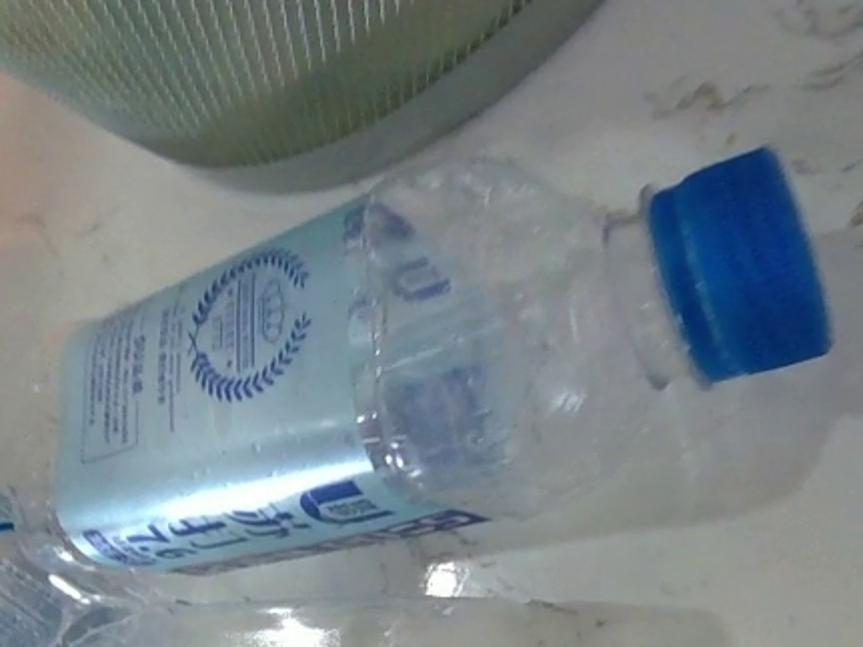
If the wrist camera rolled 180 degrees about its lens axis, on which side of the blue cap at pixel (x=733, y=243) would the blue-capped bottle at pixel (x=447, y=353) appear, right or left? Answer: right
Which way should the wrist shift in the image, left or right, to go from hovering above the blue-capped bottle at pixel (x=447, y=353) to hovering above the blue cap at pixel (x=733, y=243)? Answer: right
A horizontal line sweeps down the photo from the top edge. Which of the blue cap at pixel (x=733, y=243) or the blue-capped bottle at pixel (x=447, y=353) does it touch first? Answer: the blue cap
